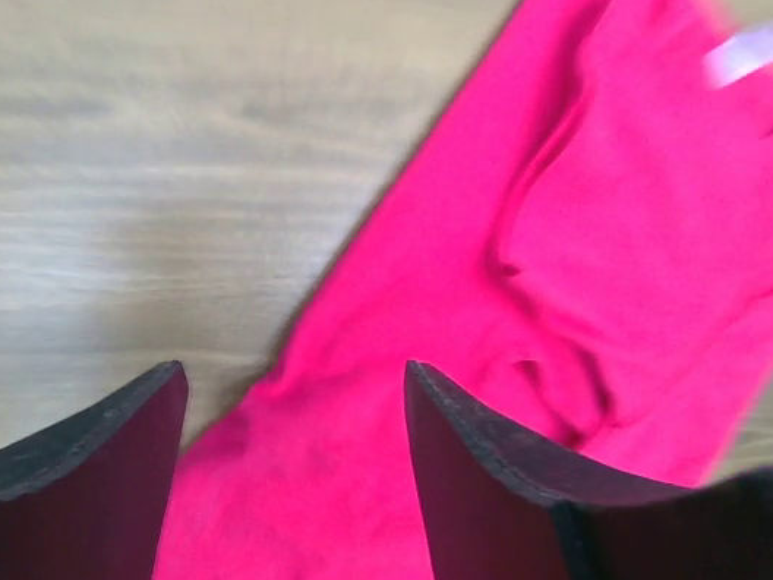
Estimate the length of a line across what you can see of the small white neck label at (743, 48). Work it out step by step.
Actual span ≈ 2.3 cm
Edge pixels: (737, 34), (754, 70)
Apparent span = sqrt((754 - 737)^2 + (70 - 34)^2) = 40 px
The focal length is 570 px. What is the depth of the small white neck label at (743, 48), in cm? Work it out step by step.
Depth = focal length * actual span / apparent span = 570 * 2.3 / 40 = 32.8 cm
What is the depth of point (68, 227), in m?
0.243
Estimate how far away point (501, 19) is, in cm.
29.2
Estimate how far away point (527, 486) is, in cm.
7.0
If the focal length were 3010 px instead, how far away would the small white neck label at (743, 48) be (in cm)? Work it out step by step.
Depth = focal length * actual span / apparent span = 3010 * 2.3 / 40 = 173.1 cm
